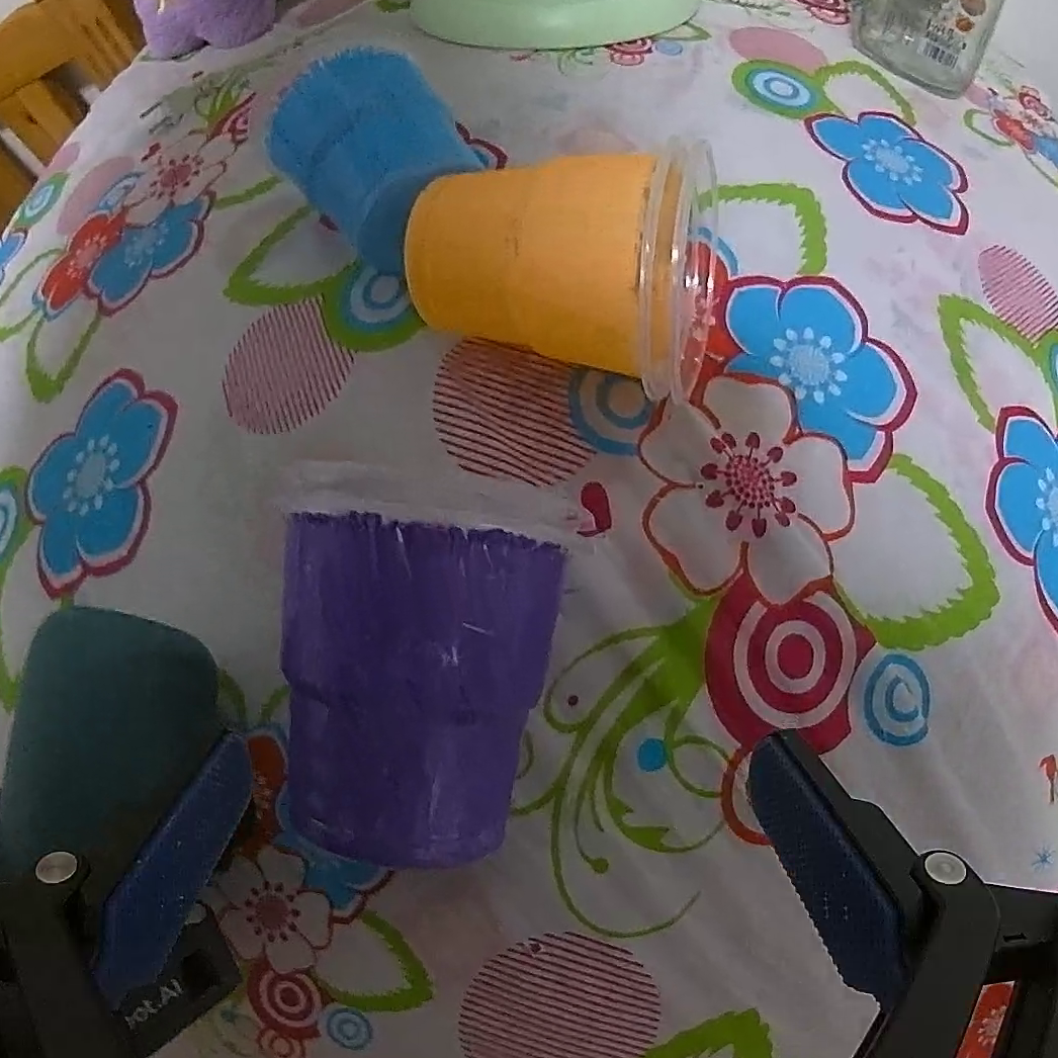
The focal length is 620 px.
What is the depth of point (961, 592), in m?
0.158
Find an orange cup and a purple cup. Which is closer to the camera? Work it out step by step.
Orange cup: pixel (562, 257), depth ≈ 14.0 cm
Purple cup: pixel (422, 614), depth ≈ 11.4 cm
Comparison: 11.4 < 14.0
Closer: purple cup
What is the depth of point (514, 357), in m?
0.197
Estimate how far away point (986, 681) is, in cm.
14.9
